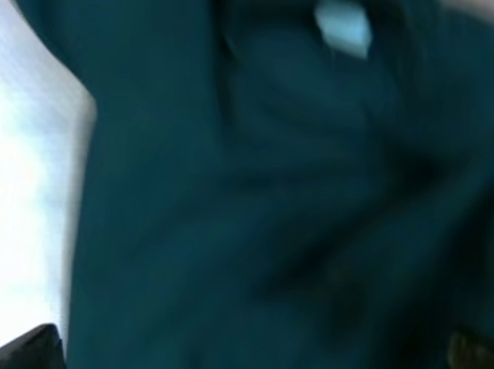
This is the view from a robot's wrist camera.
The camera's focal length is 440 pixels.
(1) teleop check: sideways distance from claw to the black cloth at (x=340, y=199)? Tell me briefly.
Solution: That's 5.4 cm to the right.
(2) Determine if the end effector, advanced 8 cm along its pointing direction, would still be short of the black cloth at (x=340, y=199).
Solution: Yes.
